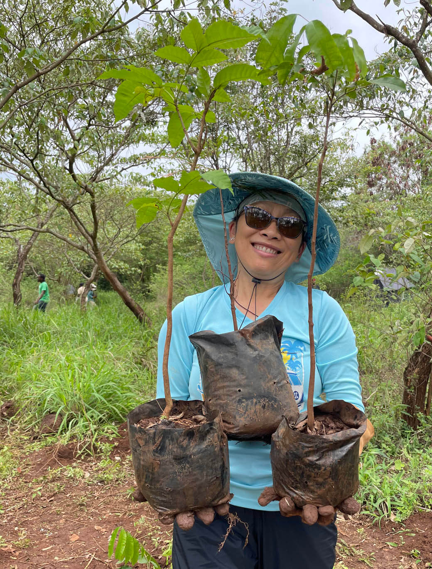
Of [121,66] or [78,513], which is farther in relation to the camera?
[121,66]

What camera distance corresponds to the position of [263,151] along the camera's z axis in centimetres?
785

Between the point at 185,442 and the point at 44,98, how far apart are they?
14.7 feet

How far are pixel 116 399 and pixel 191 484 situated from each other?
3.57 m

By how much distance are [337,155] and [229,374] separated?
8866 millimetres

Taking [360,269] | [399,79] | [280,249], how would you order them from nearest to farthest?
[399,79] < [280,249] < [360,269]

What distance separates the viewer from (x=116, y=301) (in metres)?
11.8

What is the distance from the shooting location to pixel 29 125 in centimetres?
500

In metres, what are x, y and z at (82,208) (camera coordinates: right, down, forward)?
(-3.13, -1.78, 10.32)

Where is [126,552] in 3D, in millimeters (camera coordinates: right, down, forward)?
(-239, 714, 1170)

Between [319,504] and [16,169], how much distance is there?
5333mm

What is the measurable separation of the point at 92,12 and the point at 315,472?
4477 mm

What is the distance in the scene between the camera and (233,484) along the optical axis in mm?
1313

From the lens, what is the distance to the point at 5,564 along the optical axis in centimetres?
247

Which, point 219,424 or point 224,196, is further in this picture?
point 224,196

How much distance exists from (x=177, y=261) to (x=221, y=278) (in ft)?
34.0

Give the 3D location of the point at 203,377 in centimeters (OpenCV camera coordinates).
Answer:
(-3, 24, 113)

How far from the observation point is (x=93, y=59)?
4.07 meters

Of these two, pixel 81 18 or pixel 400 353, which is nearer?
pixel 81 18

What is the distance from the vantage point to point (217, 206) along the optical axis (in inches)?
64.2

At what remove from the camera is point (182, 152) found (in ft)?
11.9

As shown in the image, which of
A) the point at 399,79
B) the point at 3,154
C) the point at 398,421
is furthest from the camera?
the point at 3,154

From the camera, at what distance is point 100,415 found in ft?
13.4
